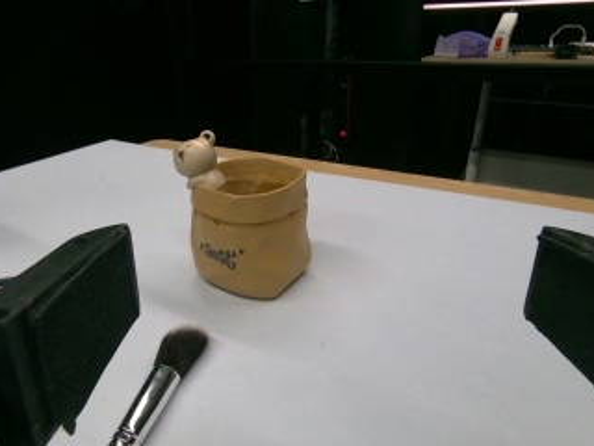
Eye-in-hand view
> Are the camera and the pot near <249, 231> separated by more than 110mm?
Yes.
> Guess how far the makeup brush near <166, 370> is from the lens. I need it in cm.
The depth is 20.3cm.
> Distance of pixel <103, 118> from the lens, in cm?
Roughly 119.0cm.
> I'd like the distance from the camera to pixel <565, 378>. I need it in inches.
About 7.9in.
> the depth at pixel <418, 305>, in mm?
About 259mm.
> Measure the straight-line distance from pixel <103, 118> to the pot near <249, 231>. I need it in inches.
That's roughly 44.8in.
